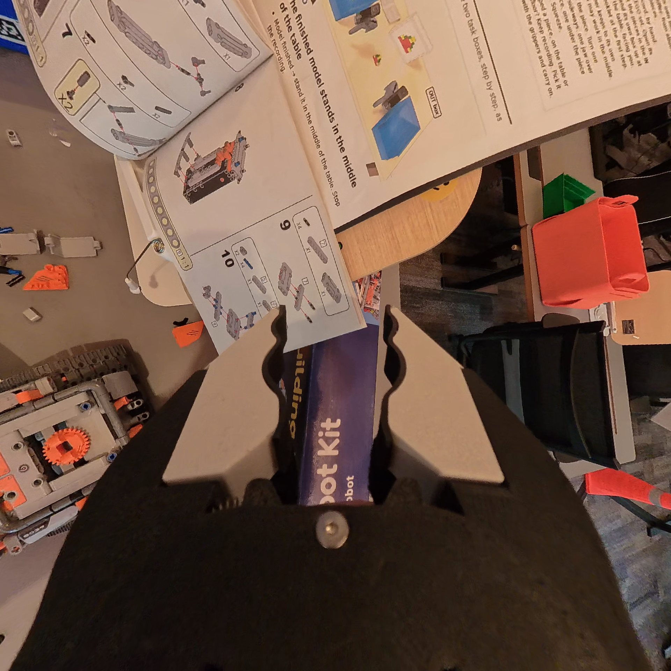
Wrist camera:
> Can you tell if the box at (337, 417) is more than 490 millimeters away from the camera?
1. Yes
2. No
2
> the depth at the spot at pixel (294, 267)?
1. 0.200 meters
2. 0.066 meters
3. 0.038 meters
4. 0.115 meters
1
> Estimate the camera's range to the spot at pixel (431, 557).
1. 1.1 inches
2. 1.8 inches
2
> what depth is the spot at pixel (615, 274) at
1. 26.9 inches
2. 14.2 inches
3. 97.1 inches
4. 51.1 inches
4
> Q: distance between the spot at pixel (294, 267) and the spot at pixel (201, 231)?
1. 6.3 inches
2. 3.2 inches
2
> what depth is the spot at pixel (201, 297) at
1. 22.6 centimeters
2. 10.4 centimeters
1
